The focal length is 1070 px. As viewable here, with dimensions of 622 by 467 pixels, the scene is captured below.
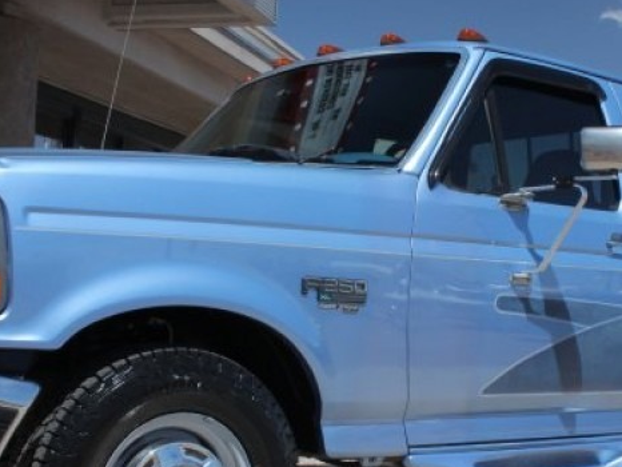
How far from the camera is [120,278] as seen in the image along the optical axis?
10.1 ft

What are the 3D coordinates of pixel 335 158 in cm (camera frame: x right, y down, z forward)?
(9, -28, 396)

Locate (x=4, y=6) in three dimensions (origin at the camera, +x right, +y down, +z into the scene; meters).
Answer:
(-2.90, -2.16, 10.46)

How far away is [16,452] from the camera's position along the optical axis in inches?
123

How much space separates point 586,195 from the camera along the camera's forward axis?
4.11 metres

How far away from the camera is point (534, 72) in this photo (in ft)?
14.2

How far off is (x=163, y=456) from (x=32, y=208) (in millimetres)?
805

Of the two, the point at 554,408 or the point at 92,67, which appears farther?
the point at 92,67

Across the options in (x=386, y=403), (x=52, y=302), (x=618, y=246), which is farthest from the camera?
(x=618, y=246)

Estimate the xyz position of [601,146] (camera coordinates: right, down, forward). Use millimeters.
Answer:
(1023, -308, 3721)

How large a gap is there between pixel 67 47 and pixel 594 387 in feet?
31.9

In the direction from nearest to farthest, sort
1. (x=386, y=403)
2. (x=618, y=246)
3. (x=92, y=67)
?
1. (x=386, y=403)
2. (x=618, y=246)
3. (x=92, y=67)

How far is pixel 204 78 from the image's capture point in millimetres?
15235

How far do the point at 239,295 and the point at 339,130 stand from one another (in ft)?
3.56

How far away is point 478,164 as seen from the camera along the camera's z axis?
4014mm

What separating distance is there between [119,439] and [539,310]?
1.70 metres

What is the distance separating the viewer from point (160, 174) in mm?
3229

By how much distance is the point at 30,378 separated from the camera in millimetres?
3107

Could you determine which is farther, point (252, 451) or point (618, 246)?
point (618, 246)

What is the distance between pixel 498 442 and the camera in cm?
394

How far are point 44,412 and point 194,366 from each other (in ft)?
1.46

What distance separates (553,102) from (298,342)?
5.73 feet

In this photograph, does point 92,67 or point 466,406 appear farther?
point 92,67
